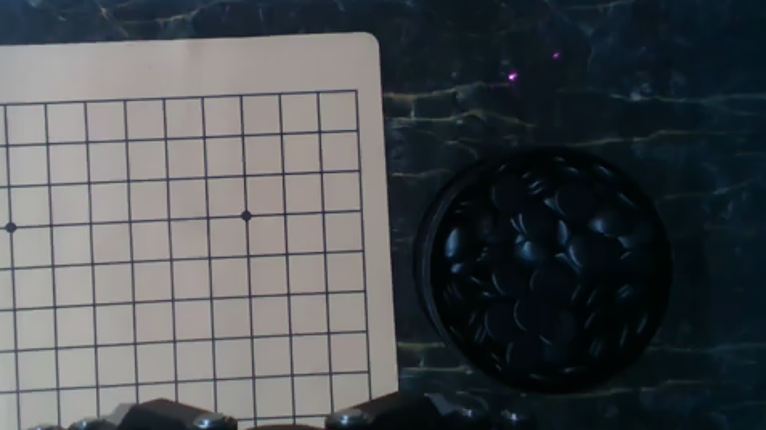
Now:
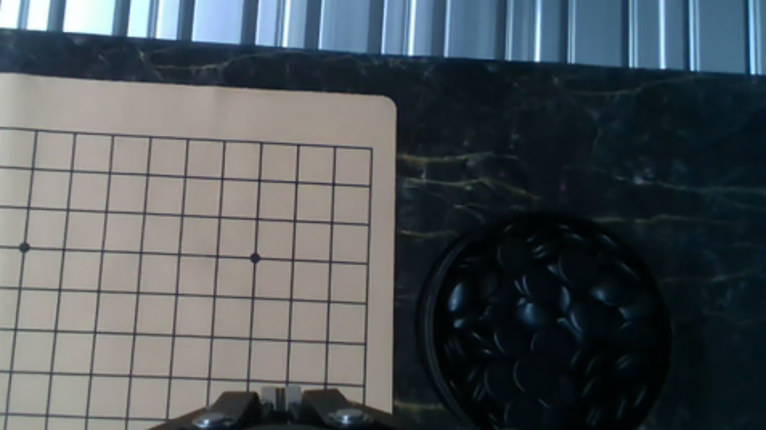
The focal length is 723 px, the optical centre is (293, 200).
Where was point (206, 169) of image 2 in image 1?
[186, 128]
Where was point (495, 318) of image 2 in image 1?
[493, 259]
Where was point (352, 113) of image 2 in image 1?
[333, 54]
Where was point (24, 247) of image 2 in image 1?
[11, 227]
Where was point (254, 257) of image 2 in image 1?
[245, 215]
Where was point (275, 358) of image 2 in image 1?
[276, 313]
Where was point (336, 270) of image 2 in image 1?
[329, 220]
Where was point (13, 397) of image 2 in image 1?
[22, 374]
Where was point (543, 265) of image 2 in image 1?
[540, 200]
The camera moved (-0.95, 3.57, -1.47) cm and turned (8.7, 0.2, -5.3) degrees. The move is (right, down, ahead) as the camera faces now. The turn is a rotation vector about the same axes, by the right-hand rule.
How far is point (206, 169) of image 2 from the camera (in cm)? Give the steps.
Match in image 1: (186, 128)
Lens distortion: small
With the camera's turn undone = (186, 128) rotated by (-8.7, -0.2, 5.3) degrees = (186, 228)
Parallax in y = 228 - 169 = 59 px
Pixels from centre = 228 - 200 = 28 px
Depth = (focal length * move down - pixels from centre * move ahead) / parallax = (723 * 3.57 - 28 * (-1.47)) / 59 = (2581.11 - (-41.16)) / 59 = 2622.27 / 59 = 44.4 cm
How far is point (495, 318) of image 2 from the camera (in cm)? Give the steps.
Match in image 1: (493, 259)
Lens distortion: small
With the camera's turn undone = (493, 259) rotated by (-8.7, -0.2, 5.3) degrees = (484, 390)
Parallax in y = 390 - 318 = 72 px
Pixels from centre = 390 - 200 = 190 px
Depth = (focal length * move down - pixels from centre * move ahead) / parallax = (723 * 3.57 - 190 * (-1.47)) / 72 = (2581.11 - (-279.3)) / 72 = 2860.41 / 72 = 39.7 cm
